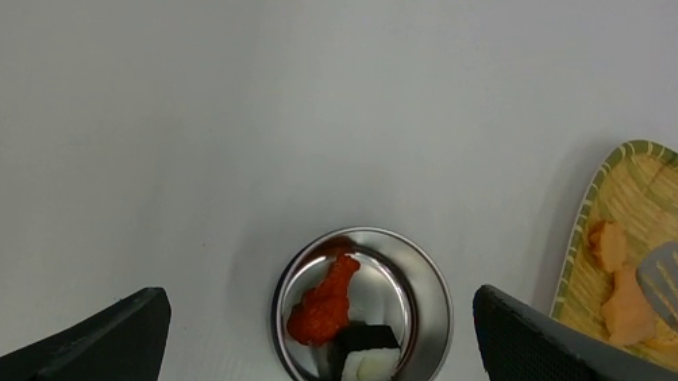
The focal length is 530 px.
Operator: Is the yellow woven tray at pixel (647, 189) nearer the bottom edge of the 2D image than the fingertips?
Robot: no
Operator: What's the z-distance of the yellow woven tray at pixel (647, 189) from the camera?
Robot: 17.9 inches
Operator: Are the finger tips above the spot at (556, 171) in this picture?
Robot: no
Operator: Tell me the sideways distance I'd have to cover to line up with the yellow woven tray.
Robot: 11.3 inches to the right
